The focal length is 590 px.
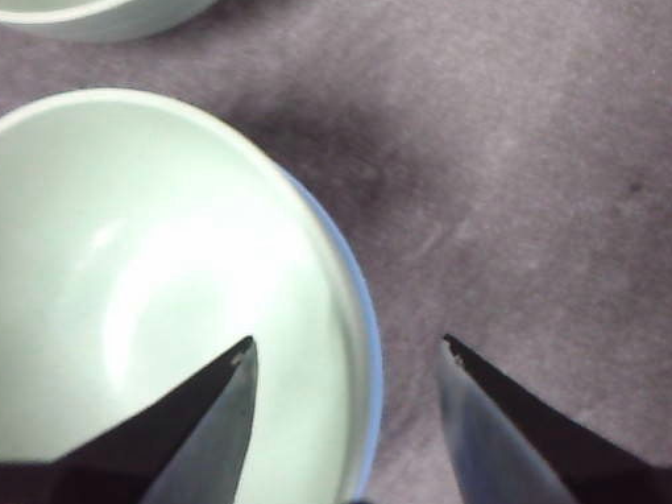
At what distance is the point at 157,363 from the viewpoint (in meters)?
0.200

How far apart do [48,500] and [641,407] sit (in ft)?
0.583

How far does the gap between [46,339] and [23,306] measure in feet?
0.042

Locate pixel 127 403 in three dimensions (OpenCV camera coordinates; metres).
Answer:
(-0.068, 0.050, 0.199)

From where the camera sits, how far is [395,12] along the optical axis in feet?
0.672

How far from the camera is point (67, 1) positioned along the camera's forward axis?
216 millimetres

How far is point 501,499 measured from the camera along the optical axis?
9.6 centimetres

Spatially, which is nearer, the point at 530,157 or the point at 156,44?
the point at 530,157

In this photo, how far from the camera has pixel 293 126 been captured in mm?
208

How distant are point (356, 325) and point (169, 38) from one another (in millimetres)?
138

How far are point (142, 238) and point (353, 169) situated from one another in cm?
7.4

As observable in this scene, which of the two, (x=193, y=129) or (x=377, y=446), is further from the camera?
(x=377, y=446)

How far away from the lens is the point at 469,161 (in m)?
0.197

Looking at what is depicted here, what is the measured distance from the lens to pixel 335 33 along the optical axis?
208 millimetres

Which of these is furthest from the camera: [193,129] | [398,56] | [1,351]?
[398,56]

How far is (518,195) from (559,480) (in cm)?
13.0

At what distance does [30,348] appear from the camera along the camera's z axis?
0.189 metres

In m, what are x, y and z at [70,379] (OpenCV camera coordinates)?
(-0.085, 0.041, 0.194)

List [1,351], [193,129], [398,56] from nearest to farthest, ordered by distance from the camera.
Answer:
[193,129] < [1,351] < [398,56]

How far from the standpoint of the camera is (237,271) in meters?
0.195

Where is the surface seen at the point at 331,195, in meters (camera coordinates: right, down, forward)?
(-0.002, -0.019, 0.204)

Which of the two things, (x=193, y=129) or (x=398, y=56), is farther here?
(x=398, y=56)

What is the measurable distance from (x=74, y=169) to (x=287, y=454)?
10.4 centimetres
